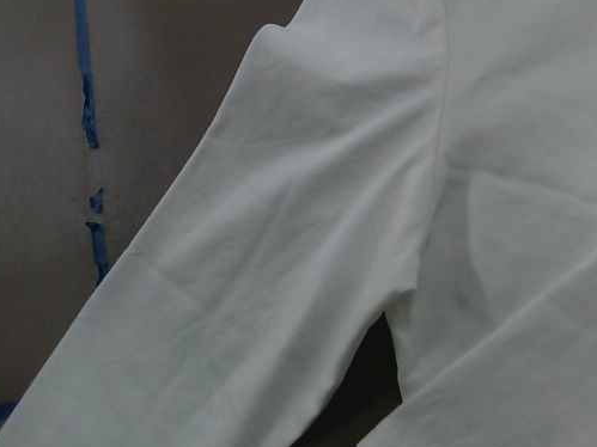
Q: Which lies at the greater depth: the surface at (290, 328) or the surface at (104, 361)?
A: The surface at (104, 361)
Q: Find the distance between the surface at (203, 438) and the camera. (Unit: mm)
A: 268 mm
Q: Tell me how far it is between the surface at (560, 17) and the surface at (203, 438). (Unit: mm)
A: 256 mm
